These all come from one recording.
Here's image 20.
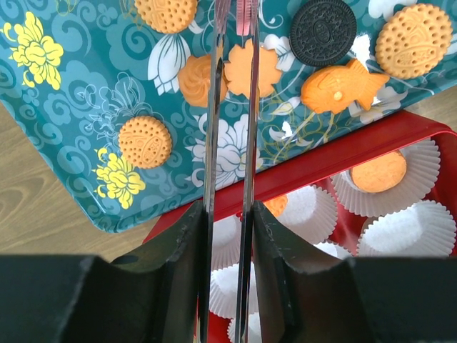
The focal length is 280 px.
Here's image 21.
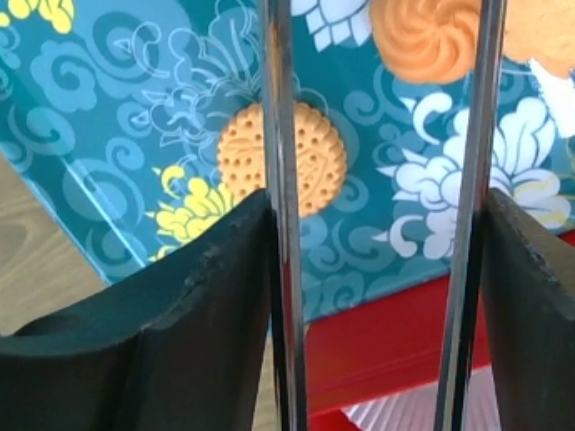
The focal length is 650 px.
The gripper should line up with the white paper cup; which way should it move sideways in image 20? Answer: right
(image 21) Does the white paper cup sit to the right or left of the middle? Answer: right
